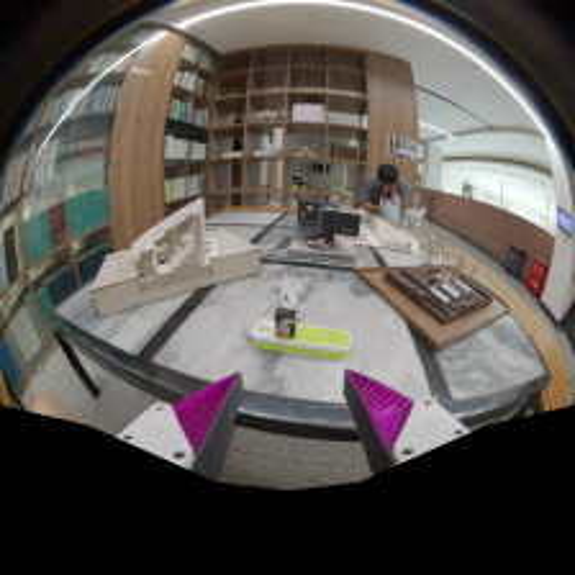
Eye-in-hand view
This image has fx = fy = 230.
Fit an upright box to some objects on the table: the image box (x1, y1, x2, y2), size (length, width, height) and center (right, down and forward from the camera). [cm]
1. green power strip: [252, 321, 352, 359], [19.6, 5.1, 3.1], [2.7, 10.9, 43.6] cm

